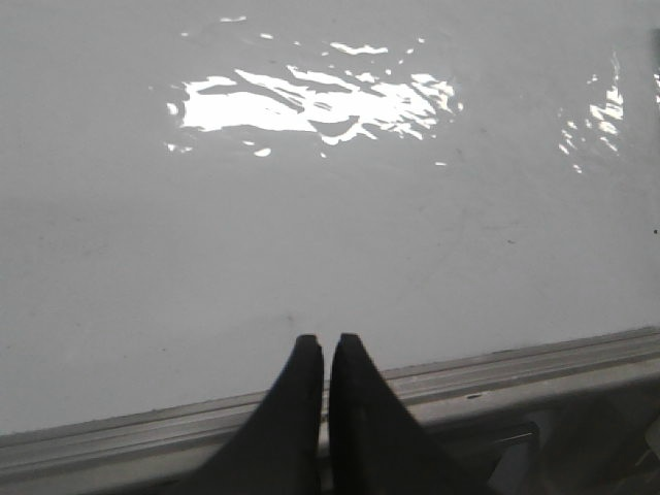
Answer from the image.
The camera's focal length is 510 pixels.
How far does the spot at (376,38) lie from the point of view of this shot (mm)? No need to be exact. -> 219
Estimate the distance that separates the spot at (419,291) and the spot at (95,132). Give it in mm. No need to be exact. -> 134
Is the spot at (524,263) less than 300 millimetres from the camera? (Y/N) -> Y
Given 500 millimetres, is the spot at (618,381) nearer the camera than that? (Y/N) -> Y
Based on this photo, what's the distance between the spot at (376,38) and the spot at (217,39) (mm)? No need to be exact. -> 67
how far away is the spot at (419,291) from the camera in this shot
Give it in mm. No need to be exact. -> 197
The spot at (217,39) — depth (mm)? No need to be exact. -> 203
